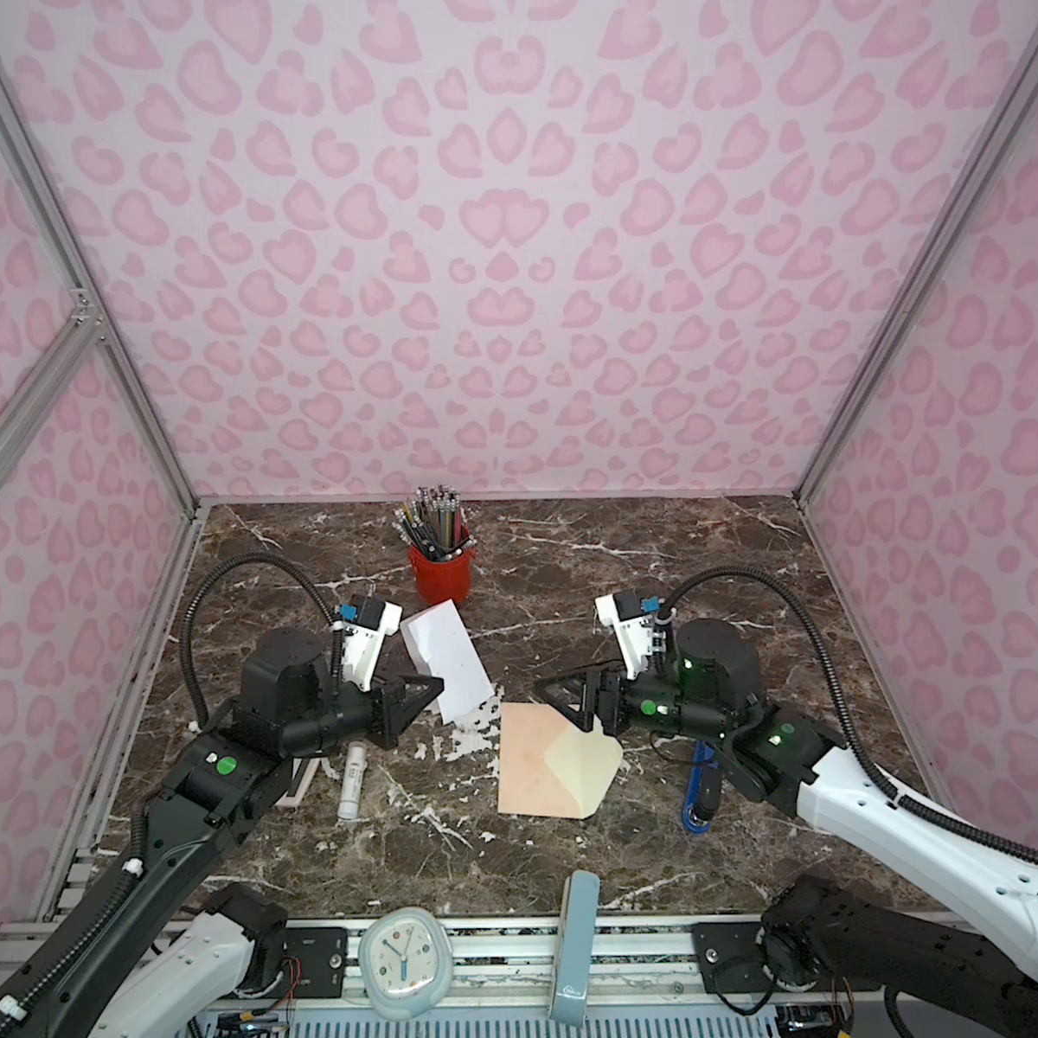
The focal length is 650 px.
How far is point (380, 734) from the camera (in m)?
0.632
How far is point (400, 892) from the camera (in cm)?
80.3
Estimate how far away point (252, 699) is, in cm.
55.0
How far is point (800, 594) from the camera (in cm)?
108.2
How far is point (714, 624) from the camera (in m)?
0.608
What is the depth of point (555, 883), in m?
0.806
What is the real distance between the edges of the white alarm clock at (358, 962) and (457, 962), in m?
0.110
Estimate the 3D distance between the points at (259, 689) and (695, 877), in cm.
60.7
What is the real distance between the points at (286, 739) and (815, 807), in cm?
45.4
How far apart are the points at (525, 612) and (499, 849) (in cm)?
37.2
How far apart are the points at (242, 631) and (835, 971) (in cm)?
88.1
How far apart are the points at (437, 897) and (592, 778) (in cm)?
25.3
